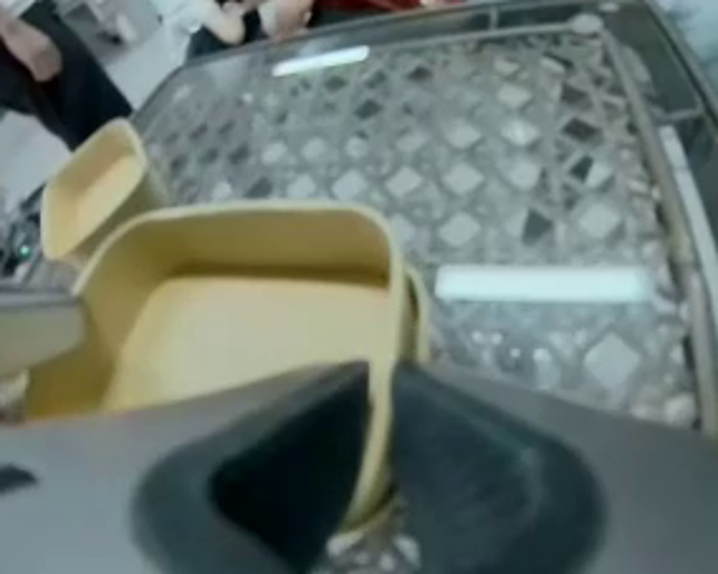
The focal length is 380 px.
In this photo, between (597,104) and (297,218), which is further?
(597,104)

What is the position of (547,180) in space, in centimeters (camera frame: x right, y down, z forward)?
(11.8, -6.2, 21.4)

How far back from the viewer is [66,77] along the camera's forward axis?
70.8cm

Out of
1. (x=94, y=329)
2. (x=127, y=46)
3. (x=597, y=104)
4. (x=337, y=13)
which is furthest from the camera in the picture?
(x=127, y=46)

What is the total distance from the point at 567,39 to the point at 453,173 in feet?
0.58

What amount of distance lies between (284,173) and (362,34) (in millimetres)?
198

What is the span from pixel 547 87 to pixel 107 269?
12.48 inches

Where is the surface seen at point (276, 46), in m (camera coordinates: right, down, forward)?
(-0.108, -0.292, 0.402)

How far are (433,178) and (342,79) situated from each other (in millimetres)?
166

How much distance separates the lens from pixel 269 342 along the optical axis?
173 mm

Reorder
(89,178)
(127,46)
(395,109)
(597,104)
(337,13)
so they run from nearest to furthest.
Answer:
(597,104)
(395,109)
(89,178)
(337,13)
(127,46)

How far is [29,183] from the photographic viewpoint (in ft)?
6.86

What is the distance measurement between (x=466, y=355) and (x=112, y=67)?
12.932 ft

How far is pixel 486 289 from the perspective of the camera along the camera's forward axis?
0.667ft

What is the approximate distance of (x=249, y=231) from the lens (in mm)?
168

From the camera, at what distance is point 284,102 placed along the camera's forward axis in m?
0.34

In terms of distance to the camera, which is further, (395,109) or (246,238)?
(395,109)

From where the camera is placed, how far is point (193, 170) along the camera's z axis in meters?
0.35

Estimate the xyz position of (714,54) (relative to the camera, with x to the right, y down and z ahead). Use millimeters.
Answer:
(699, -399, 462)

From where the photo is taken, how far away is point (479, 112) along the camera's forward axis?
0.834ft

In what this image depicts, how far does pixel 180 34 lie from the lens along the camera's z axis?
1230mm

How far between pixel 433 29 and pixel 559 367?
32.9cm

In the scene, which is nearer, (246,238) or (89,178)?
(246,238)
